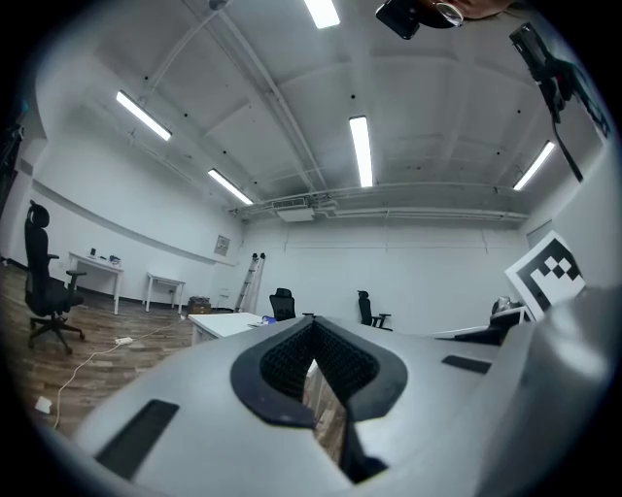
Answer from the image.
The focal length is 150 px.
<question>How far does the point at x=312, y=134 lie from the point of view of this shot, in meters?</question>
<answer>2.145 meters.</answer>
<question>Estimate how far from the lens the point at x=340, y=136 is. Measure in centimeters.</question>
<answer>213.6 centimeters.</answer>
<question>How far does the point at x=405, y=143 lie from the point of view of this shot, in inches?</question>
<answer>80.4 inches.</answer>
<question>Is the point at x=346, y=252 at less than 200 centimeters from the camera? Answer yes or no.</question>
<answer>No.</answer>
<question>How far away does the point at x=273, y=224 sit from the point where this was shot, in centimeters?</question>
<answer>429.0 centimeters.</answer>
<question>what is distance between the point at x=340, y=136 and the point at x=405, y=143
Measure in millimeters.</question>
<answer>1195 millimeters.</answer>
